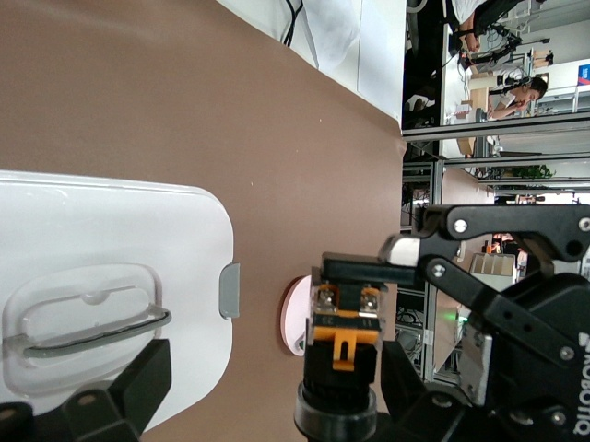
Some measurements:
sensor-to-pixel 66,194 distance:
27.2 centimeters
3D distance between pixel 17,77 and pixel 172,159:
19.6 centimeters
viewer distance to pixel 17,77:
36.5 centimeters
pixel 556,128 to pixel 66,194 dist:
127.7 centimeters
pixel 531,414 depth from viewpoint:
9.4 centimeters
